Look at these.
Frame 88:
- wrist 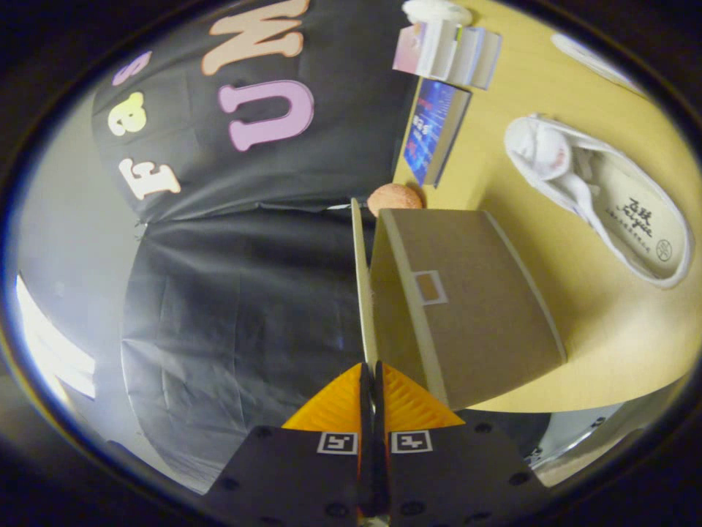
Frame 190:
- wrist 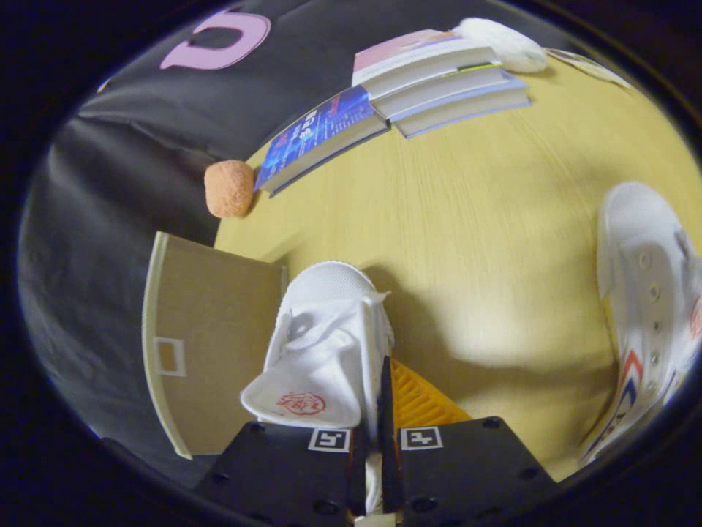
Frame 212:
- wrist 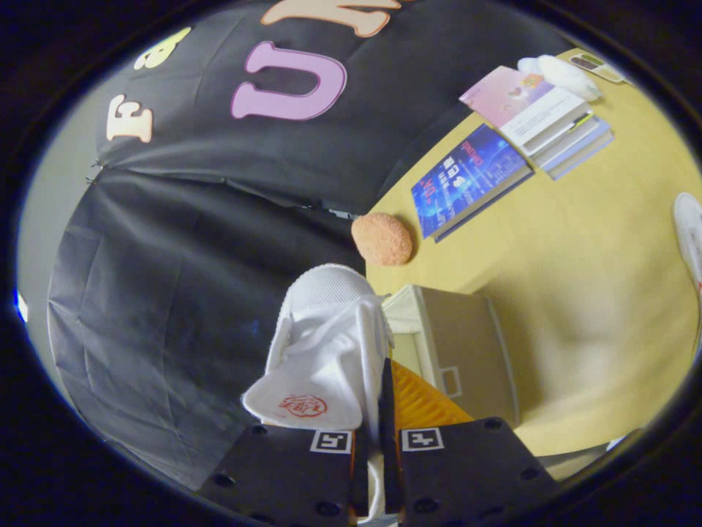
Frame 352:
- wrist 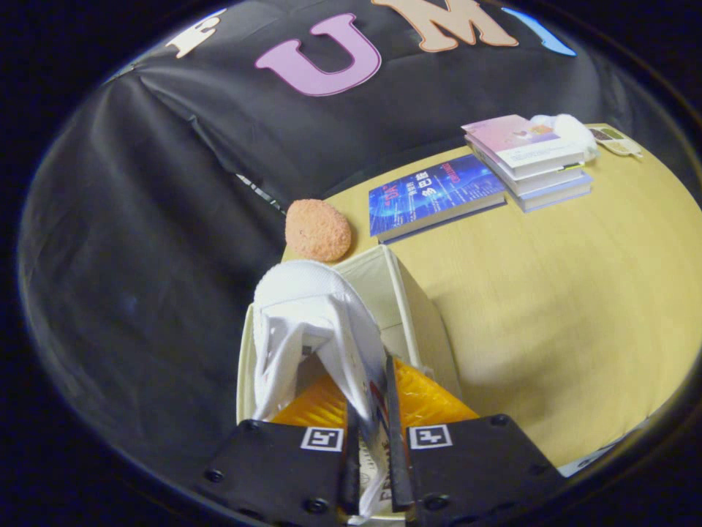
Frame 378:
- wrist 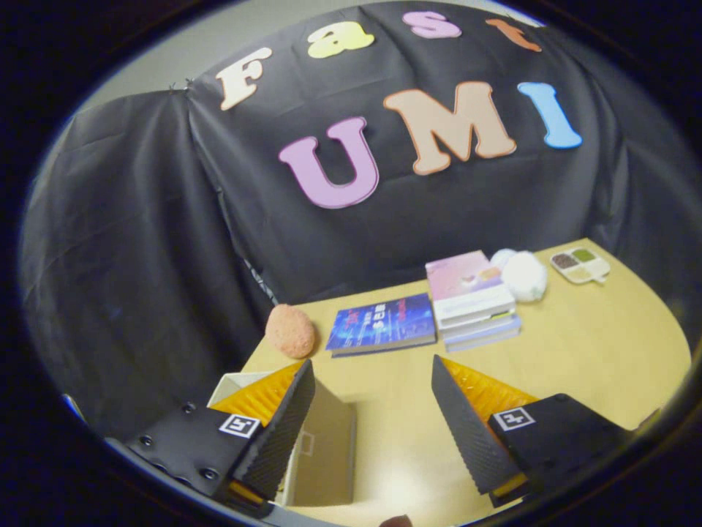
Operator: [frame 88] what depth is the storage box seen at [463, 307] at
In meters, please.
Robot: From the lens, the storage box seen at [463, 307] is about 0.19 metres away.
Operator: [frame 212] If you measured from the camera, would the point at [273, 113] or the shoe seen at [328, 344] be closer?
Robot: Between the point at [273, 113] and the shoe seen at [328, 344], the one that comes first in depth is the shoe seen at [328, 344].
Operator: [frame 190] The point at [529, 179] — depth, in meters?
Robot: In camera coordinates, the point at [529, 179] has a depth of 0.15 metres.
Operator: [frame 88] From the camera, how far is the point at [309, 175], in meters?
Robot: From where the picture was taken, the point at [309, 175] is about 0.88 metres away.
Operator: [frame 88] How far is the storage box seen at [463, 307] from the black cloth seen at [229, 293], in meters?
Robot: Going straight from the storage box seen at [463, 307] to the black cloth seen at [229, 293] covers 0.81 metres.
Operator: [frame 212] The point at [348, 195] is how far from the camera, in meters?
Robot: The depth of the point at [348, 195] is 0.88 metres.
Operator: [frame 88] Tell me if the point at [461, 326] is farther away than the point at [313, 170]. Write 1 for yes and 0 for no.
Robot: 0
